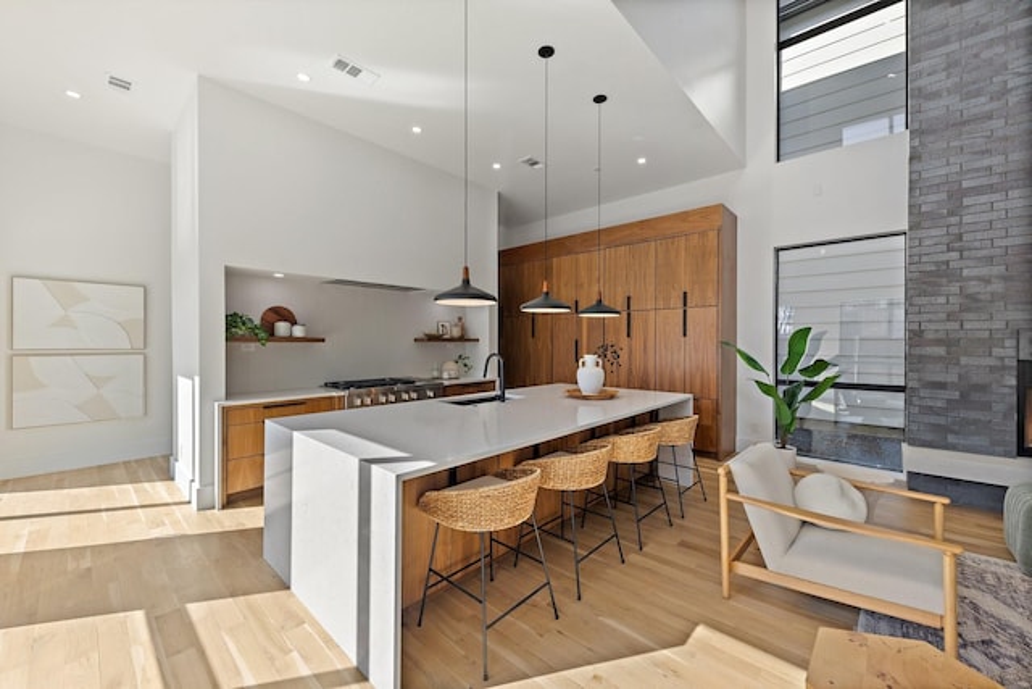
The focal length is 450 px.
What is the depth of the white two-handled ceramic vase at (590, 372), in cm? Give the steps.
Edge pixels: (590, 354), (590, 396)
Real size ≈ 34.1 cm
Size in pixels = 396 − 354 = 42 px
Depth = focal length × real size ÷ size in pixels = 450 × 34.1 ÷ 42 = 365.4 cm
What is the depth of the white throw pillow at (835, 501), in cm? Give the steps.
Edge pixels: (794, 488), (867, 506)
Real size ≈ 40.1 cm
Size in pixels = √((867 − 794)² + (506 − 488)²) = 75 px
Depth = focal length × real size ÷ size in pixels = 450 × 40.1 ÷ 75 = 240.6 cm
